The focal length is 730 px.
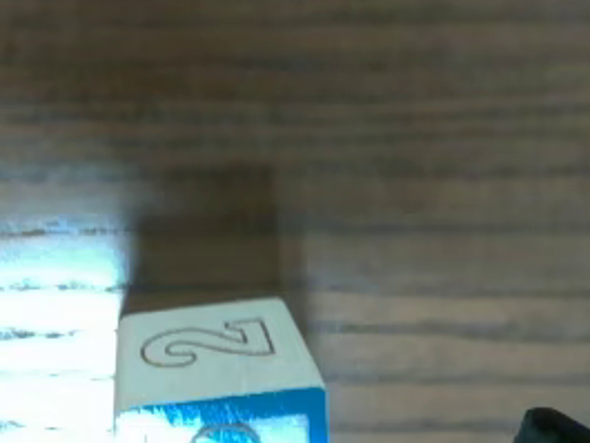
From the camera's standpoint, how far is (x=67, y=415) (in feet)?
0.418

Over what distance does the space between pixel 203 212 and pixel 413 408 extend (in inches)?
2.18

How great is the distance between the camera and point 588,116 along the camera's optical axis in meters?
0.132

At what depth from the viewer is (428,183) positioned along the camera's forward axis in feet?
0.425

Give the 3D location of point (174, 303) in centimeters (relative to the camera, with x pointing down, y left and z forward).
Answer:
(1.4, 2.1, 12.6)

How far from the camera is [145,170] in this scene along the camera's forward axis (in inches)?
4.64

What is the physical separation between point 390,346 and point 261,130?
0.047m

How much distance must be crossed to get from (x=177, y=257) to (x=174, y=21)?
40 mm

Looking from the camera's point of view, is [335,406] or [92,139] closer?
[92,139]

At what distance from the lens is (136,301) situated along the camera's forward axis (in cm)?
12.4

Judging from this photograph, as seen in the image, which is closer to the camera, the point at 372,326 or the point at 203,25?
the point at 203,25

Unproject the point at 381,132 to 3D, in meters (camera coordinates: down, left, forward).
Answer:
(-0.015, -0.014, 0.125)

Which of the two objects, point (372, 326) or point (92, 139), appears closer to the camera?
point (92, 139)

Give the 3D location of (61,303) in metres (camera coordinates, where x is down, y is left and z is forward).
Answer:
(0.014, 0.040, 0.121)

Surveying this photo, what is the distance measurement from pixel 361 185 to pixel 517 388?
0.051 metres

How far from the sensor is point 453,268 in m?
0.135

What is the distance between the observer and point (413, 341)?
0.138 meters

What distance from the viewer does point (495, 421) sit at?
0.480 feet

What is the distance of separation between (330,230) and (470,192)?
25mm

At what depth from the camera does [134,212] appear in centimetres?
12.0

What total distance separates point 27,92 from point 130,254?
0.032 meters
